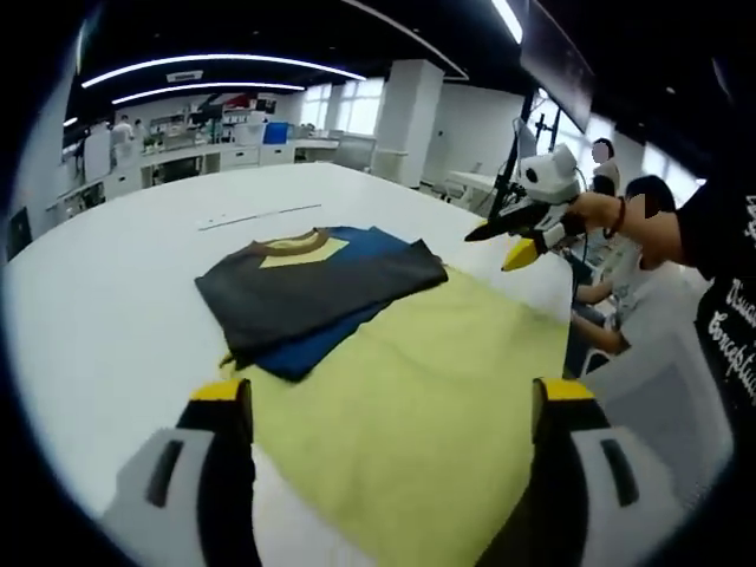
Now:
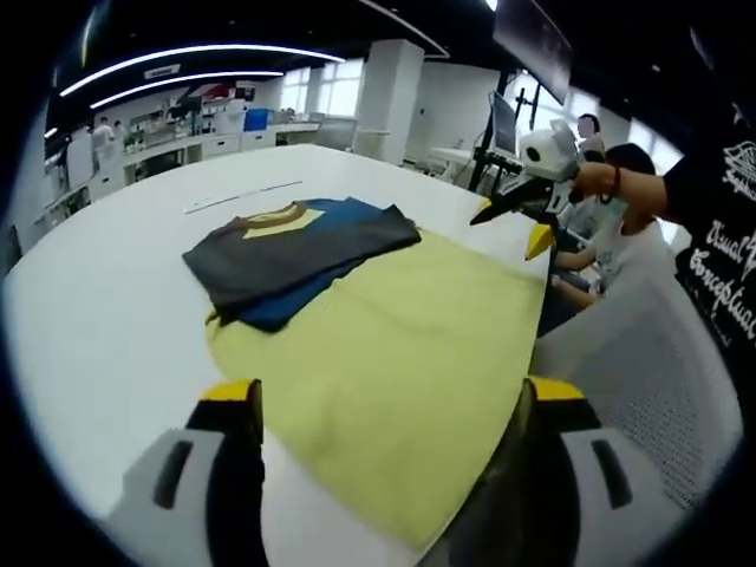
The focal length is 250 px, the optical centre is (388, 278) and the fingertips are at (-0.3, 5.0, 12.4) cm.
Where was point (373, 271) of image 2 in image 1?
[400, 314]
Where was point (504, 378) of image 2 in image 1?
[523, 432]
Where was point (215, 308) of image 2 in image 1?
[230, 351]
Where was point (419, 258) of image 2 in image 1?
[446, 299]
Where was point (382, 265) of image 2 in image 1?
[409, 307]
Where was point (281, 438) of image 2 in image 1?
[304, 495]
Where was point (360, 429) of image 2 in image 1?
[387, 487]
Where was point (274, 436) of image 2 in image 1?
[297, 493]
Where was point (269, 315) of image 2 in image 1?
[290, 363]
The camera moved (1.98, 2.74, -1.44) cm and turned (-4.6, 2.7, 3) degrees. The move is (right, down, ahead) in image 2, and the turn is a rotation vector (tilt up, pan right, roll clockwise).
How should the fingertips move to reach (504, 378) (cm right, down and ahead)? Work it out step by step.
Match in image 1: (523, 432)
Lens distortion: too large to triangulate
Depth ≈ 20.0 cm
Right of the camera ≈ 10.8 cm
Down from the camera ≈ 9.3 cm
From the fingertips = (right, down, depth) - fingertips = (10.8, 9.3, 20.0) - (-0.3, 5.0, 12.4) = (11.1, 4.3, 7.6) cm
Between the fingers? no
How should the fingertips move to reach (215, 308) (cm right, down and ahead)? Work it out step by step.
Match in image 1: (230, 351)
Lens distortion: too large to triangulate
Depth ≈ 19.6 cm
Right of the camera ≈ -16.6 cm
Down from the camera ≈ 2.9 cm
From the fingertips = (right, down, depth) - fingertips = (-16.6, 2.9, 19.6) - (-0.3, 5.0, 12.4) = (-16.3, -2.1, 7.2) cm
Between the fingers? no
